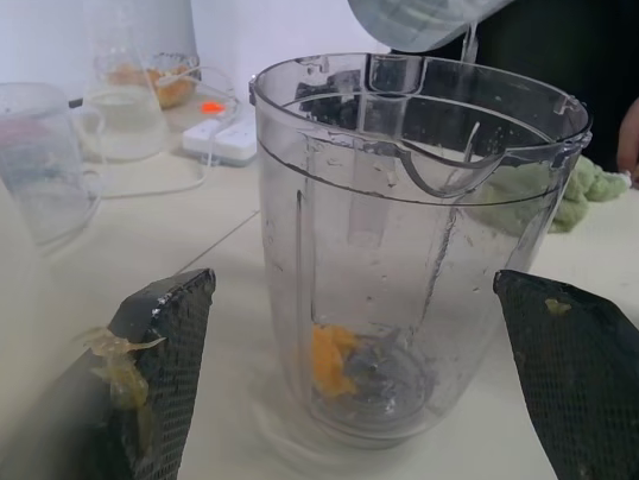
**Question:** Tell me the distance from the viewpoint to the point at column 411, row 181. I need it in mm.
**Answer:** The z-distance from the camera to the point at column 411, row 181 is 136 millimeters.

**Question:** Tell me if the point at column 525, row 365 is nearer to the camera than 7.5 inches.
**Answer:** yes

